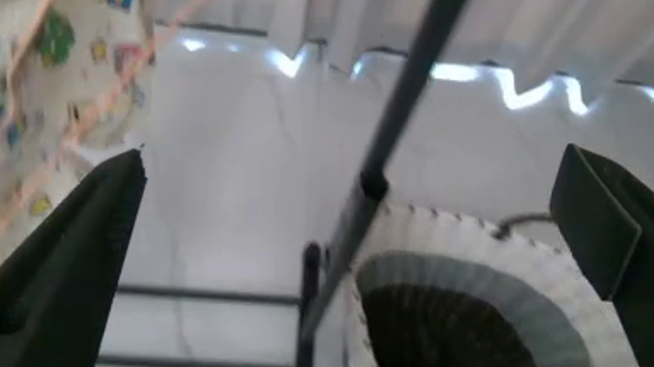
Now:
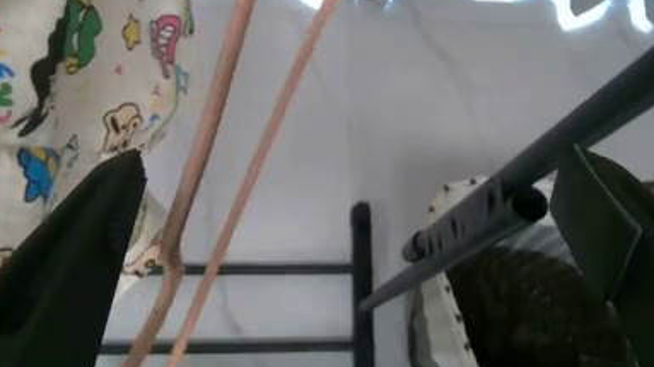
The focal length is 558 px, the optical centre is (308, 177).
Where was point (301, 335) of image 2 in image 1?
[246, 360]
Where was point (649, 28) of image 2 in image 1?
[585, 111]
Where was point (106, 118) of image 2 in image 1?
[70, 107]
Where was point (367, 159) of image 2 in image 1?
[322, 206]
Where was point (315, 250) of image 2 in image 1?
[265, 283]
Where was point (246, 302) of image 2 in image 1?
[199, 326]
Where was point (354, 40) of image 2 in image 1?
[320, 103]
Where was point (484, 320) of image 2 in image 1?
[417, 358]
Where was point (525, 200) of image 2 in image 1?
[371, 183]
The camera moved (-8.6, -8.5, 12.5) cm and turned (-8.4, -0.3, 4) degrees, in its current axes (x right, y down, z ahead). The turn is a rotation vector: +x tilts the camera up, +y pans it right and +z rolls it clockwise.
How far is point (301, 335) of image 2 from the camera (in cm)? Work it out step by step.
Match in image 1: (246, 360)
Lens distortion: small
With the camera's turn undone = (246, 360) rotated by (8.4, 0.3, -4) degrees = (261, 277)
Disparity in y = 277 - 335 = -58 px
Pixels from centre = 277 - 177 = 100 px
Depth = (focal length * move down - pixels from centre * move ahead) / disparity = (558 * (-8.5) - 100 * 12.5) / (-58) = (-4743 - 1250) / (-58) = -5993 / (-58) = 103.3 cm
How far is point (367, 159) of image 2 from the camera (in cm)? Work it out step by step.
Match in image 1: (322, 206)
Lens distortion: small
With the camera's turn undone = (322, 206) rotated by (8.4, 0.3, -4) degrees = (324, 123)
Disparity in x = 324 - 367 = -43 px
Pixels from centre = 324 - 308 = 16 px
Depth = (focal length * move right - pixels from centre * move ahead) / disparity = (558 * (-8.6) - 16 * 12.5) / (-43) = (-4798.8 - 200) / (-43) = -4998.8 / (-43) = 116.3 cm
